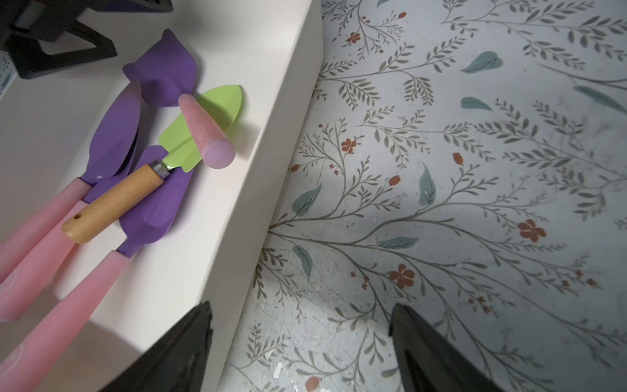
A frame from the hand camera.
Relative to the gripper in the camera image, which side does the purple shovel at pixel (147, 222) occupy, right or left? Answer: left
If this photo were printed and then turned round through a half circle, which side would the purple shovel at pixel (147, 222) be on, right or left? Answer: right
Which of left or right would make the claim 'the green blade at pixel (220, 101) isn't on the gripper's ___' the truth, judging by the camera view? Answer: right
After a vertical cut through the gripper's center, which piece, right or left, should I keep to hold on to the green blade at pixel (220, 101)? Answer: left
